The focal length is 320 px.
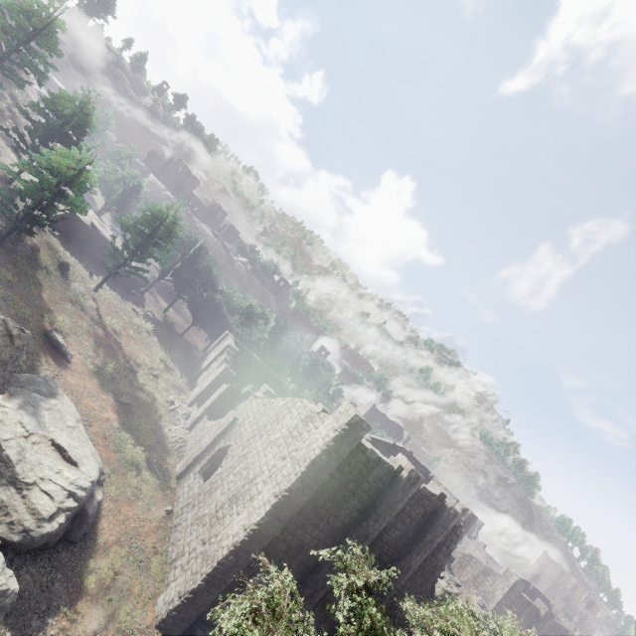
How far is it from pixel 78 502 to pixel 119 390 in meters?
12.6

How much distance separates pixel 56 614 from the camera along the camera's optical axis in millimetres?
11219

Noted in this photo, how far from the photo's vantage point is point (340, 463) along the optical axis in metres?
15.4

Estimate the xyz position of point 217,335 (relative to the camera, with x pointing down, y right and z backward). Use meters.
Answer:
(2.62, -15.21, -47.94)

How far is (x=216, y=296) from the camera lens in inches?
1877

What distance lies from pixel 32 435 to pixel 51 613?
6.35 meters

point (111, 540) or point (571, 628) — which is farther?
point (571, 628)

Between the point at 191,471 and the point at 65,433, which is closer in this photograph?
the point at 65,433

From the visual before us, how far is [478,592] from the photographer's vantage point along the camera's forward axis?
1312 inches

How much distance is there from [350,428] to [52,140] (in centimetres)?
3477

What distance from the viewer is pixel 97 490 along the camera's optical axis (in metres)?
14.9

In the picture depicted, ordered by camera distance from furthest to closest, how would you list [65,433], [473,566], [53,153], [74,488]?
[473,566], [53,153], [65,433], [74,488]

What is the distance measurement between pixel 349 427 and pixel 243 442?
29.0 feet

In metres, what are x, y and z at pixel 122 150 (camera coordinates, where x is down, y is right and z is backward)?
(-29.52, -34.43, -56.06)

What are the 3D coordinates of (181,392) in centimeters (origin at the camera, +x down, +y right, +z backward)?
(770, -1422, -3309)

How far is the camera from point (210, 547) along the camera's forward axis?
15.1 meters

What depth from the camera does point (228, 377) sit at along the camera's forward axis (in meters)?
32.2

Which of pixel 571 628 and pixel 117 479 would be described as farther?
pixel 571 628

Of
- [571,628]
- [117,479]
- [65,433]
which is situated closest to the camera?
[65,433]

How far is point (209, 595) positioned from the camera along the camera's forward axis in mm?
14258

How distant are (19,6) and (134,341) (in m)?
33.7

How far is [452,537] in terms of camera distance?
19.3m

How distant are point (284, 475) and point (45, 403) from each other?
11.7 meters
